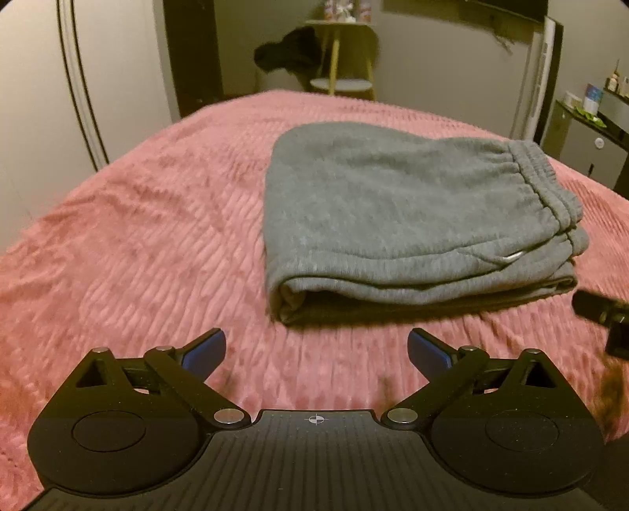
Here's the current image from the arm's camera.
Input: Which would the camera see as farther away: the spot at pixel (460,287) or the spot at pixel (226,308)?
Output: The spot at pixel (226,308)
Input: In this picture, how far from the camera is the spot at pixel (319,220), in inches? A rough figure will do. Don't use digits.
Output: Nine inches
Input: Has the spot at pixel (516,318) got more than 20 inches of space between it and the camera? Yes or no?
Output: No
Input: Which is farther from the spot the photo was taken from, the spot at pixel (388,30) or the spot at pixel (545,136)?
Output: The spot at pixel (388,30)
Input: How far is the spot at pixel (142,75) from me, looking through this camera, in inches? A rough figure will do. Don't use digits.
Output: Thirty-nine inches
